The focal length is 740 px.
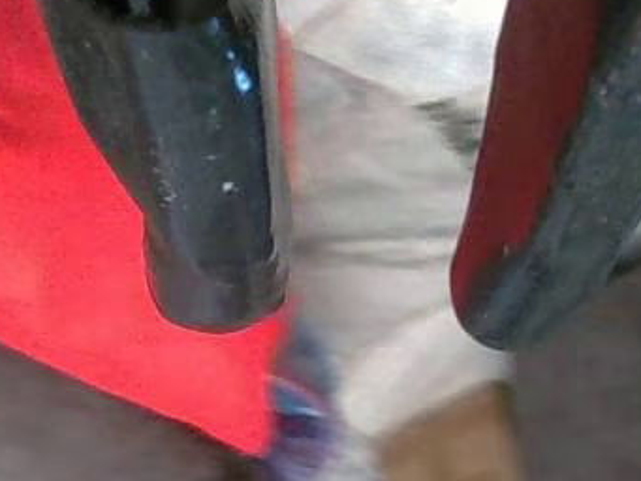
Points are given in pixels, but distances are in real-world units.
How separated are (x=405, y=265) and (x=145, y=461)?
2.170 ft

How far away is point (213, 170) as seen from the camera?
0.209 ft

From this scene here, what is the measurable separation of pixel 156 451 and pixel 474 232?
30.5cm

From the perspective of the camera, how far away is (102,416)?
0.348 meters

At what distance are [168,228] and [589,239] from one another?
40mm

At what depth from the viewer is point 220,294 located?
0.284ft

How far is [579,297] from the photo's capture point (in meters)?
0.081

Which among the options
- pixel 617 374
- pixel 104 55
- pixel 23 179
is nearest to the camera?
pixel 104 55

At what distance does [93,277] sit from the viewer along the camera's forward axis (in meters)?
0.290

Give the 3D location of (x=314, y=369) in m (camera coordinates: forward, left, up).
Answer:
(0.777, 0.006, -0.138)

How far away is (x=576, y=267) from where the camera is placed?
0.247 ft

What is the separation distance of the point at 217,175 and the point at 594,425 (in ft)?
2.802

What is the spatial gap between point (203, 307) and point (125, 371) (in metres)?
0.252

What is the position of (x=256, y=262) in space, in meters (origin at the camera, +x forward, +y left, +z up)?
(0.082, 0.007, -0.003)

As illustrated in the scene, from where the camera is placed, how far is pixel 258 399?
37.1 centimetres

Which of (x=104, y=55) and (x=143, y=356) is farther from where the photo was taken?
(x=143, y=356)

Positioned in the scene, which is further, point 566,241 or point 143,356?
point 143,356

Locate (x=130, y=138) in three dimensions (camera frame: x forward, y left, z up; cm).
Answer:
(6.1, 1.6, 0.8)

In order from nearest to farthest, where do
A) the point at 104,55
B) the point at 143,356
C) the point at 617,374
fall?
the point at 104,55 → the point at 143,356 → the point at 617,374

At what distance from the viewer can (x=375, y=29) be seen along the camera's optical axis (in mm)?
783

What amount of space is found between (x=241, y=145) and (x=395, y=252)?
912 mm

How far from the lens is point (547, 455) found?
0.833 m

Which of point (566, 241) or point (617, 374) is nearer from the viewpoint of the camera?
point (566, 241)
